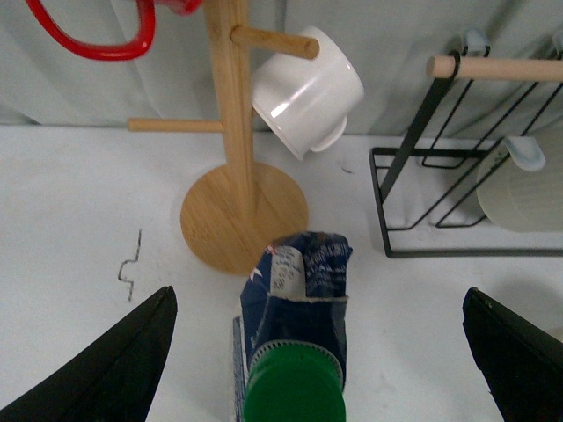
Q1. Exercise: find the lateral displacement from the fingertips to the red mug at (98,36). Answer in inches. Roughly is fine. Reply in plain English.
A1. Lining my fingers up with the red mug at (98,36) takes a sideways move of 6 in left.

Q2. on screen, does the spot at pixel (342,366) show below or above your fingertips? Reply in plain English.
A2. In the camera image, the spot at pixel (342,366) is below the fingertips.

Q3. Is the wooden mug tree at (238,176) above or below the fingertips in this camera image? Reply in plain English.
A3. In the camera image, the wooden mug tree at (238,176) is above the fingertips.

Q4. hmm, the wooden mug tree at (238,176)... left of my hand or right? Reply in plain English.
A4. Relative to my fingers, the wooden mug tree at (238,176) is on my left.

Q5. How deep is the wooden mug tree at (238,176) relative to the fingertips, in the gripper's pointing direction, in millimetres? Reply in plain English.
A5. The wooden mug tree at (238,176) lies ahead of the gripper tips, along the gripper axis, by 174 mm.

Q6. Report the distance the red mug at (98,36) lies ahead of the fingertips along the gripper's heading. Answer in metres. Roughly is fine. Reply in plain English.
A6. The remaining forward travel before the fingers are even with the red mug at (98,36) is 0.24 m.

